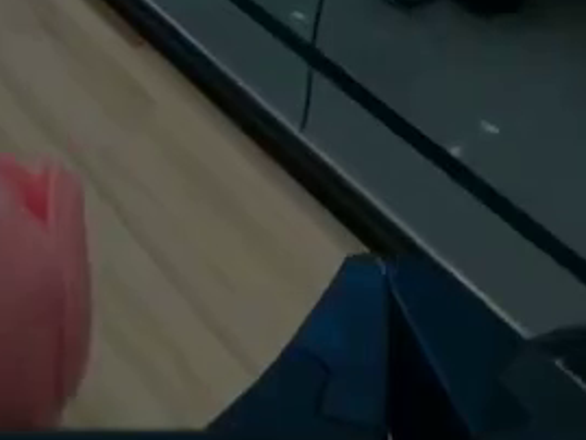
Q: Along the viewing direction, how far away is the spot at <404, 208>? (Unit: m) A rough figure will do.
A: 1.76
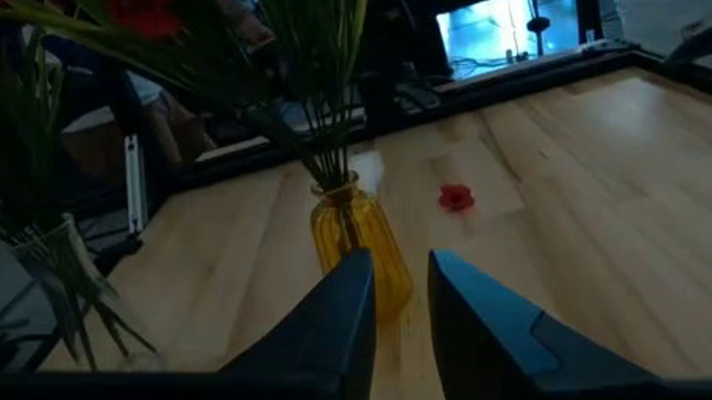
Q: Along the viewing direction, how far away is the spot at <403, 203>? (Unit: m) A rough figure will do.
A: 0.54
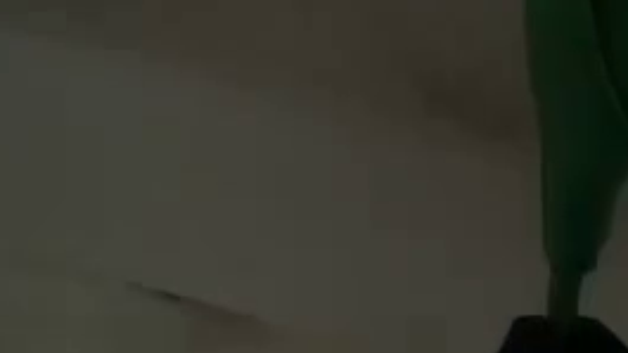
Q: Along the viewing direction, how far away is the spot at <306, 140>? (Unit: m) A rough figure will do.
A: 0.15
